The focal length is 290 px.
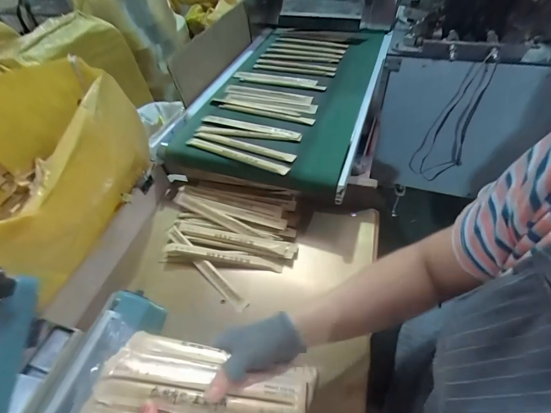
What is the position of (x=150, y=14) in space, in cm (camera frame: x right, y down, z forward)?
(-53.3, -82.2, 121.9)

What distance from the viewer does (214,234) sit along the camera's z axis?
584 mm

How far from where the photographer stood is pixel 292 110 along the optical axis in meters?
0.65

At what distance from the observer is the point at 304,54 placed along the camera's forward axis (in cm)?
81.9

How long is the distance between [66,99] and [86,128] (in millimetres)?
310

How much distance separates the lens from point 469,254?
0.27 meters

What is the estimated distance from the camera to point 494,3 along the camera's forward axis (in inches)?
28.84

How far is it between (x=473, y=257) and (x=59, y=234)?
22.78 inches

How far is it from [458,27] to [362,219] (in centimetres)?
61.6

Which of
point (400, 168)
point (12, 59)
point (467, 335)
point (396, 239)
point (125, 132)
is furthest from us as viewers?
point (396, 239)

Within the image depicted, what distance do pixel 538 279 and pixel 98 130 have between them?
0.59 metres

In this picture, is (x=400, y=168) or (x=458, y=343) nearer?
(x=458, y=343)

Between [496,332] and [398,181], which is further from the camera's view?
[398,181]

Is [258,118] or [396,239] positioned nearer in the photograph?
[258,118]

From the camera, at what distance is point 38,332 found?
0.45m

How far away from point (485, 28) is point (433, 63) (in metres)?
0.15

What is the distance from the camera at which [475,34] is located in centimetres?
78.4

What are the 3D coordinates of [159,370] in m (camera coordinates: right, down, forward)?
(-0.133, 0.188, 0.327)

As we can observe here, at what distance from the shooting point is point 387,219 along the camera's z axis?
118.9cm

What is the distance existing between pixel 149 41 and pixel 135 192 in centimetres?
111.2

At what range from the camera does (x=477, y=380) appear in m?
0.23

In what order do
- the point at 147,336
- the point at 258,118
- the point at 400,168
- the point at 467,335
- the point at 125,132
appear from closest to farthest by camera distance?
1. the point at 467,335
2. the point at 147,336
3. the point at 125,132
4. the point at 258,118
5. the point at 400,168

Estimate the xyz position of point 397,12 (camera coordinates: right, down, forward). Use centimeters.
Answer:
(39.3, -62.2, 91.5)
